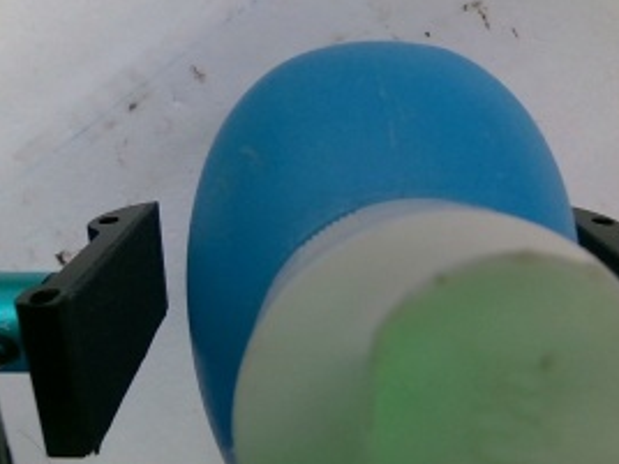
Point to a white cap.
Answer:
[442, 370]

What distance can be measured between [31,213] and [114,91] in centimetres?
6.6

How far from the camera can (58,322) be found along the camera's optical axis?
75 millimetres

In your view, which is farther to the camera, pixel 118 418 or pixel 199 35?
pixel 118 418

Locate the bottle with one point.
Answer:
(368, 162)

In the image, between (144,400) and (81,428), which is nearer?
(81,428)

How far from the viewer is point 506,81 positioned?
0.219m

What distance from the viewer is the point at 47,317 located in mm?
75

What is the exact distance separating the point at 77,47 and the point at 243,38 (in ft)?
0.235

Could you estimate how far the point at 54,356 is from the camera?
76 millimetres

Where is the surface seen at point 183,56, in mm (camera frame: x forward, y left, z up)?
(213, 54, 76)

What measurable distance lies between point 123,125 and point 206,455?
0.158m

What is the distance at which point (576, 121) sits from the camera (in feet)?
0.728

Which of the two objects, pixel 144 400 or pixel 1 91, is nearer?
pixel 1 91

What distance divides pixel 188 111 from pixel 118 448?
0.162 m

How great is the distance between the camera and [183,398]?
0.235 metres

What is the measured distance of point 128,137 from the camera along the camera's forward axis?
0.713ft

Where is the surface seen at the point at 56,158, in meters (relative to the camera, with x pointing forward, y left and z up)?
(0.218, 0.111, 0.033)

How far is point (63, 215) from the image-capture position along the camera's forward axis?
0.728 feet
